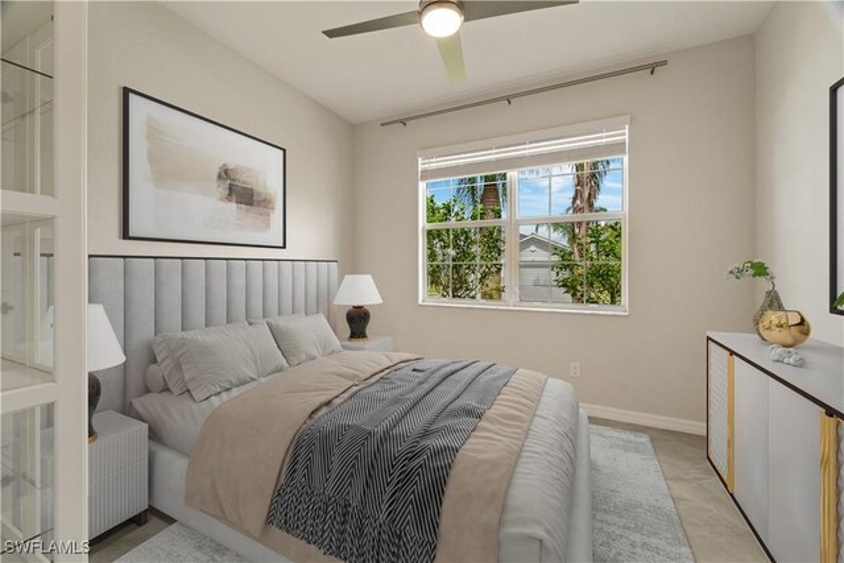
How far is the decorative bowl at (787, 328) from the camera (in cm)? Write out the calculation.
Edge pixels: (758, 328), (810, 328)
True size ≈ 24.2 cm
Apparent size = 810 - 758 = 52 px
Focal length ≈ 380 px
Distance = focal length * true size / apparent size = 380 * 24.2 / 52 = 176.8 cm
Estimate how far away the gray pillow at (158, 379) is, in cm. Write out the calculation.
Edge pixels: (156, 363), (156, 393)
True size ≈ 16.5 cm
Apparent size = 393 - 363 = 30 px
Distance = focal length * true size / apparent size = 380 * 16.5 / 30 = 209.0 cm
